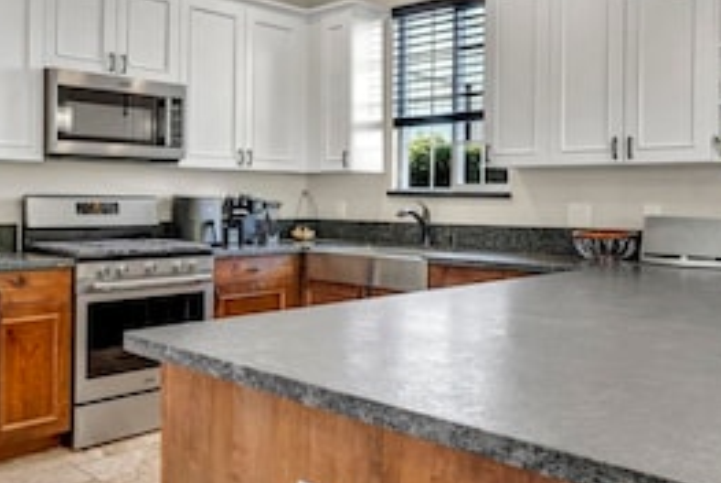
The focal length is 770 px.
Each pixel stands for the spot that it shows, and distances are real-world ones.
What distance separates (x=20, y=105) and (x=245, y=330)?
8.88 ft

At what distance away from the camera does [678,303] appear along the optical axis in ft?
7.03

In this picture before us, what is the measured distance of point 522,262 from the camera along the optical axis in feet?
12.1

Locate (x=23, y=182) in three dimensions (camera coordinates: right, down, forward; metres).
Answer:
(-1.73, -0.31, 3.97)

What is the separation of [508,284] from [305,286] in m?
2.20

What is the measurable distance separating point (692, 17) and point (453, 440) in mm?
2937

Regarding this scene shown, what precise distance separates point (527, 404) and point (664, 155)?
2679mm

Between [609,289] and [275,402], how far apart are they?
143 cm

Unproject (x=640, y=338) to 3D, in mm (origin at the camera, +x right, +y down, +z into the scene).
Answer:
(571, 196, 1576)

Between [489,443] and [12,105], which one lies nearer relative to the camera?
[489,443]

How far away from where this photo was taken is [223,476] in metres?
1.44

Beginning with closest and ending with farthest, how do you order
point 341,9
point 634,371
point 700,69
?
point 634,371 < point 700,69 < point 341,9

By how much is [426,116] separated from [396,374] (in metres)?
3.64

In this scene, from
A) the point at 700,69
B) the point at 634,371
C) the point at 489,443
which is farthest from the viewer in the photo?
the point at 700,69

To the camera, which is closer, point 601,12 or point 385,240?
point 601,12

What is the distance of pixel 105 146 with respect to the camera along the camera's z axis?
13.1ft

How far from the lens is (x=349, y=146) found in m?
4.86

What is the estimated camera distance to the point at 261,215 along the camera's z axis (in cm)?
481

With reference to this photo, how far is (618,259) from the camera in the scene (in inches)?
144

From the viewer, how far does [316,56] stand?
501cm

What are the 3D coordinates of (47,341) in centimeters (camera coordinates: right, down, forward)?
(-141, 45, 349)

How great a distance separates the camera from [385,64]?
4887mm
